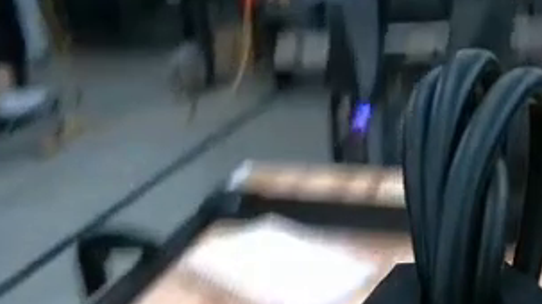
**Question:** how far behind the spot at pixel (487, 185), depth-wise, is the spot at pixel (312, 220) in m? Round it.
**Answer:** 0.6 m

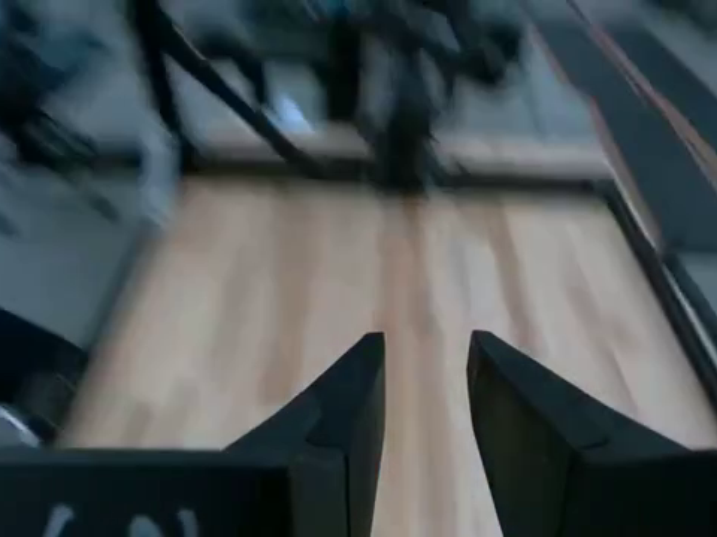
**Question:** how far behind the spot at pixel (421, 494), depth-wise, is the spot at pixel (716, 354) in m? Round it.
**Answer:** 0.1 m

